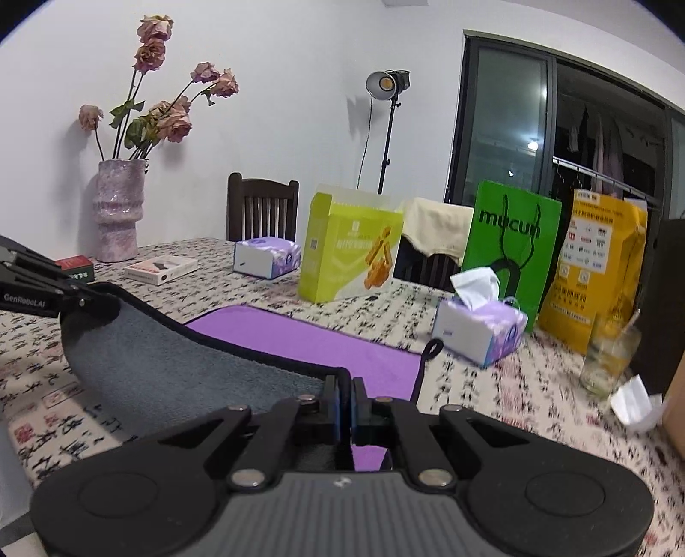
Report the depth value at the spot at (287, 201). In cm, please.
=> about 133.8 centimetres
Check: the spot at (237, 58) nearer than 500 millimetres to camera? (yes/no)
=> no
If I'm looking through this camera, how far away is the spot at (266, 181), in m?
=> about 1.176 metres
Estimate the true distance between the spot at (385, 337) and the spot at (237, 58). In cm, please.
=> about 107.3 centimetres
